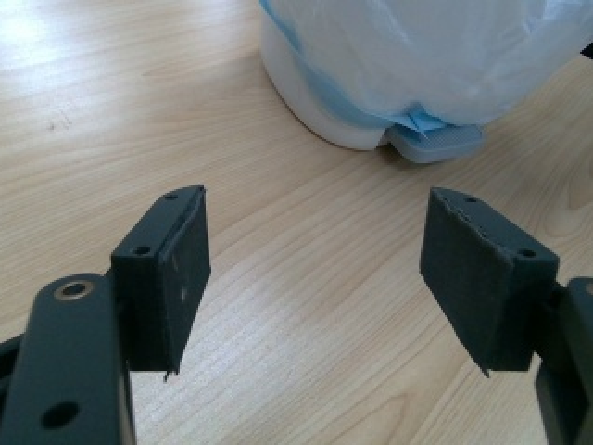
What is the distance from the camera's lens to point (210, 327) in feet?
0.647

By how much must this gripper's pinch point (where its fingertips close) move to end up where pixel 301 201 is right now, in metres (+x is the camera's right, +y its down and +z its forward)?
(0.000, -0.009, 0.153)

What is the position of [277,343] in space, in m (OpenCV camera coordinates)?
(-0.010, 0.060, 0.198)

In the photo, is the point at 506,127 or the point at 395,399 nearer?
the point at 395,399

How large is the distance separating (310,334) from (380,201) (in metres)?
0.111

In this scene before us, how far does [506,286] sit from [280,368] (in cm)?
13.6

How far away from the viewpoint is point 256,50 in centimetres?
36.6

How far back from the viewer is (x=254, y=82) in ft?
1.094

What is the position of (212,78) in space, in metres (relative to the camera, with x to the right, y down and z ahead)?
(-0.069, -0.117, 0.327)

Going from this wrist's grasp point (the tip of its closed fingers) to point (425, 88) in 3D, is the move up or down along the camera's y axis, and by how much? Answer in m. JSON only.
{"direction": "up", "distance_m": 0.071}

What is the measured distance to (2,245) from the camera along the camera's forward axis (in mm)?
203

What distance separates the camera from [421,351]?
210 millimetres

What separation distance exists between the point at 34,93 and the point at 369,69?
23.2 cm

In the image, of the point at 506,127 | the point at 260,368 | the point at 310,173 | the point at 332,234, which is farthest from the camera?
the point at 506,127

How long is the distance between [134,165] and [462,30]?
0.199m

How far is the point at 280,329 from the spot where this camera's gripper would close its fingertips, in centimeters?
11.3

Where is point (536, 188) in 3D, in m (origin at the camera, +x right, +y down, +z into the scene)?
(0.186, -0.027, 0.313)

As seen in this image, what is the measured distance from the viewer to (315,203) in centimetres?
26.2

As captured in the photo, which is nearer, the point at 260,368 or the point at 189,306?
the point at 189,306

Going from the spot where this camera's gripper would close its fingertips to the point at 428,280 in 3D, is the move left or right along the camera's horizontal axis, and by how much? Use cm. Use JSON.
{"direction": "right", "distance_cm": 3.4}

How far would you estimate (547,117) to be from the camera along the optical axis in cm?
38.5

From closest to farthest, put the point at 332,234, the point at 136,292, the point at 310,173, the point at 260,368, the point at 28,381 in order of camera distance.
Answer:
the point at 28,381, the point at 136,292, the point at 260,368, the point at 332,234, the point at 310,173

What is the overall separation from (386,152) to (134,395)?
0.758ft

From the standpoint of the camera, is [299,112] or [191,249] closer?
[191,249]

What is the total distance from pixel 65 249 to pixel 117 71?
167mm

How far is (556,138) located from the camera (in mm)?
365

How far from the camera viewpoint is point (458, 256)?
0.094 meters
